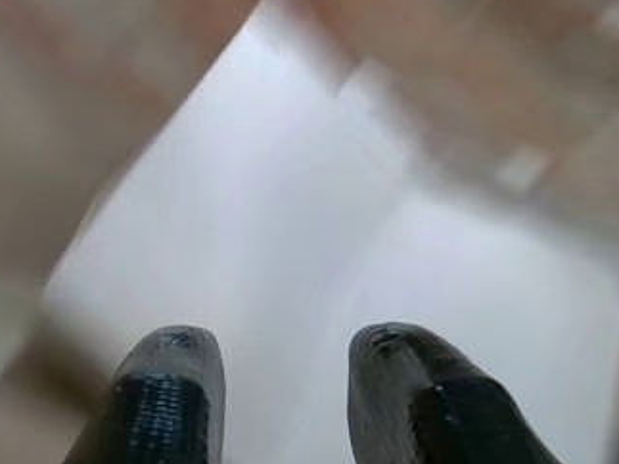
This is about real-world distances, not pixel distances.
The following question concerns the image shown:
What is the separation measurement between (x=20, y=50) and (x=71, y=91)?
0.62 inches

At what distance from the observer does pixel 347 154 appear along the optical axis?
178mm

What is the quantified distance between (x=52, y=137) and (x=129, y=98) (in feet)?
0.09

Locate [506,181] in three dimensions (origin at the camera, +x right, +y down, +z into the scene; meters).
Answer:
(0.061, -0.015, 0.250)

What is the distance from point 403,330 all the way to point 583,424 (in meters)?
0.09

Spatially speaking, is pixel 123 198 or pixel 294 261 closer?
pixel 123 198

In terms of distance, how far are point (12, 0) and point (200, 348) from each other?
138mm

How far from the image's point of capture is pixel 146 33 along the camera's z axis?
21.1 cm

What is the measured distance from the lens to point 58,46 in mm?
188

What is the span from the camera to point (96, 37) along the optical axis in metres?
0.20

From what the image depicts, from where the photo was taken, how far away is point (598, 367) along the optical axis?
178 millimetres

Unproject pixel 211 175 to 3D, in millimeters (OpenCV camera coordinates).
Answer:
(-18, -10, 144)

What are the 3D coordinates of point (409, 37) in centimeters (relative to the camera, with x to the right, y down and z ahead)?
(3.5, -6.9, 29.2)

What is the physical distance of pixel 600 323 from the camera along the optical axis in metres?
0.18

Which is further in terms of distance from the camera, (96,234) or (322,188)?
(322,188)

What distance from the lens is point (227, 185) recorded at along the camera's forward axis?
147 millimetres

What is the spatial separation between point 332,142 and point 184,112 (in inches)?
1.68

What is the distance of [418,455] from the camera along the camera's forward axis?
2.81 inches

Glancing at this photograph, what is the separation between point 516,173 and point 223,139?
0.449 ft

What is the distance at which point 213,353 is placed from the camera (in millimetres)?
94
